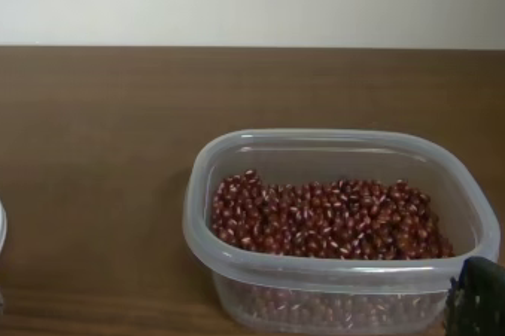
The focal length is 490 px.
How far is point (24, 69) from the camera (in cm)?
57.4
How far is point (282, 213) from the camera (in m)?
0.294
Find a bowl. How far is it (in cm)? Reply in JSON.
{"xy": [300, 295], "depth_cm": 23.6}
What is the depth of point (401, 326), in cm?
25.7
